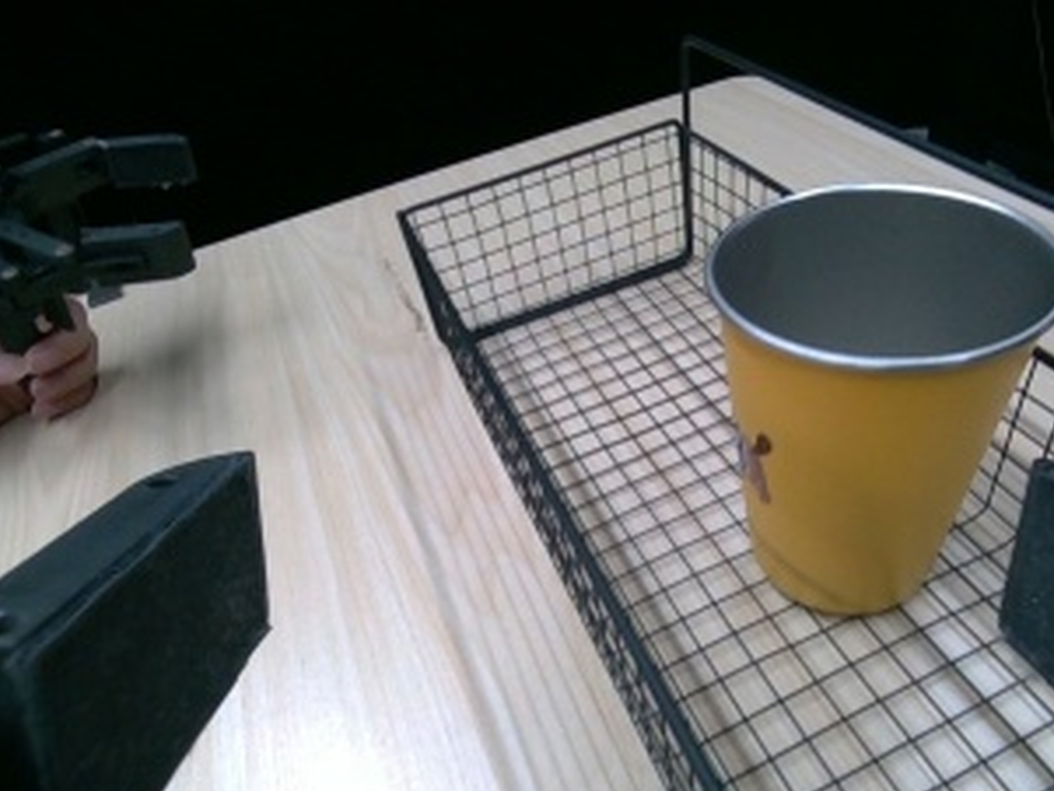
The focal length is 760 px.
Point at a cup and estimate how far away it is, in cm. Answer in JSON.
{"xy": [884, 404], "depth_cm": 17.1}
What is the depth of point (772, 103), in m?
0.57
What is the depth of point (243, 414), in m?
0.38
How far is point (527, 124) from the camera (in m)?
1.19
